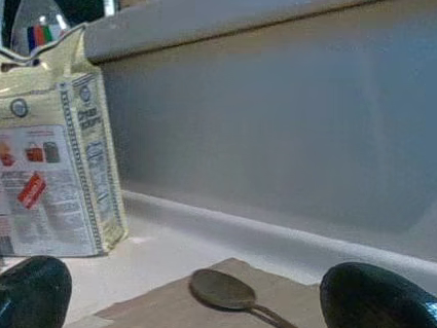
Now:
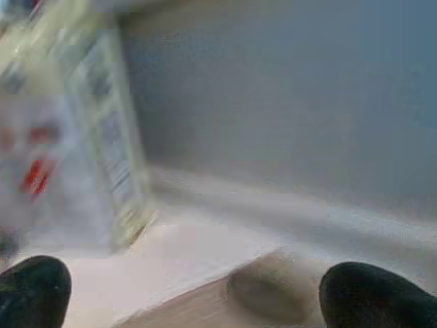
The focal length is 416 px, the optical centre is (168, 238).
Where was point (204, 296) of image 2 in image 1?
[172, 291]
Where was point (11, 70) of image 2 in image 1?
[18, 100]
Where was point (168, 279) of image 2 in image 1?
[142, 278]
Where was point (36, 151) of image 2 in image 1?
[35, 168]
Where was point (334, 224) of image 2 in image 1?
[278, 236]
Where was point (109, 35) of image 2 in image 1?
[100, 76]
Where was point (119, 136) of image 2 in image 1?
[104, 158]
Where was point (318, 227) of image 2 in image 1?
[266, 239]
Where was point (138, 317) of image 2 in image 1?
[118, 306]
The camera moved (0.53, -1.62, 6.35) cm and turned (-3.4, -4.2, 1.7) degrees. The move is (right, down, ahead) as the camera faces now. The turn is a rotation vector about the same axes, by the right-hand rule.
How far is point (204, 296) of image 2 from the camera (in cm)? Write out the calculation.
In image 1: (172, 291)
Lens distortion: small
With the camera's turn undone = (172, 291) rotated by (3.4, 4.2, -1.7) degrees = (204, 266)
Shift in y = 266 − 296 = -30 px
Pixels from centre = 266 − 238 = 28 px
Depth = (focal length × move down − pixels from centre × move ahead) / shift = (416 × (-1.62) − 28 × 6.35) / (-30) = (-673.92 − 177.8) / (-30) = -851.72 / (-30) = 28.4 cm
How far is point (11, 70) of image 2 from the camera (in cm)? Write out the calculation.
In image 1: (18, 100)
Lens distortion: small
With the camera's turn undone = (18, 100) rotated by (3.4, 4.2, -1.7) degrees = (45, 80)
Shift in x = 45 − 11 = 34 px
Pixels from centre = 45 − 168 = -123 px
Depth = (focal length × move right − pixels from centre × move ahead) / shift = (416 × 0.53 − (-123) × 6.35) / 34 = (220.48 − (-781.05)) / 34 = 1001.53 / 34 = 29.5 cm
